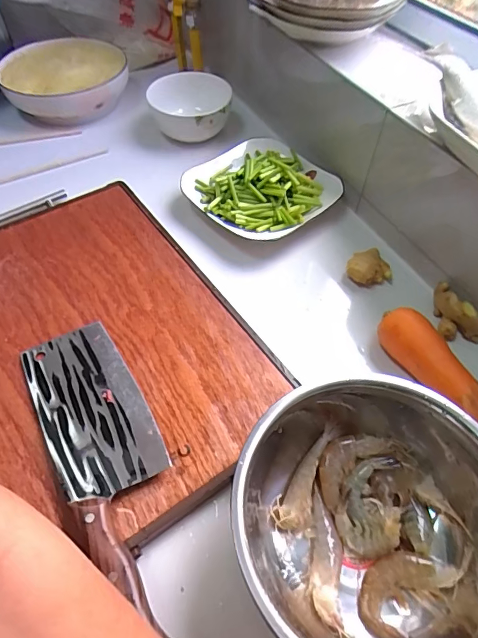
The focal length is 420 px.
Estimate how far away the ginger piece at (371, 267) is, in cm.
51.7
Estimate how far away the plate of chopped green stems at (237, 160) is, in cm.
56.0
